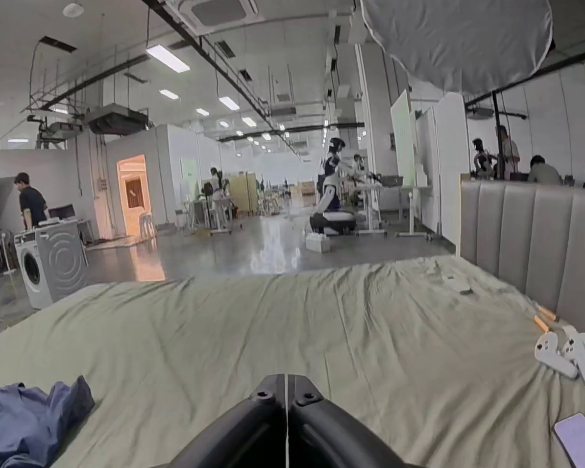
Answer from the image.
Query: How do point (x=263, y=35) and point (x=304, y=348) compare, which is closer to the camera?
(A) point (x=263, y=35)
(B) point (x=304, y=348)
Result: (B) point (x=304, y=348)
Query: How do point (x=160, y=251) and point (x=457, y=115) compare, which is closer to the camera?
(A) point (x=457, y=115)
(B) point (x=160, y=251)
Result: (A) point (x=457, y=115)
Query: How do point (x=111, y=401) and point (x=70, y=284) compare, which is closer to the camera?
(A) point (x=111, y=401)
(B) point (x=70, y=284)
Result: (A) point (x=111, y=401)
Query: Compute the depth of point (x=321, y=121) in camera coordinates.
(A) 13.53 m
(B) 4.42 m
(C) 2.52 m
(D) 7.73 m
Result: (D) 7.73 m
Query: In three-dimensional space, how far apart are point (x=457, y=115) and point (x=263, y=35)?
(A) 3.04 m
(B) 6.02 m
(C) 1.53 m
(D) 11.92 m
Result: (B) 6.02 m
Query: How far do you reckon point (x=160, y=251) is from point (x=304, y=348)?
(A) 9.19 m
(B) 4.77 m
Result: (B) 4.77 m
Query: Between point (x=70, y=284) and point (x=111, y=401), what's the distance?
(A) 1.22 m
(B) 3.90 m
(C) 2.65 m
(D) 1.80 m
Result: (C) 2.65 m
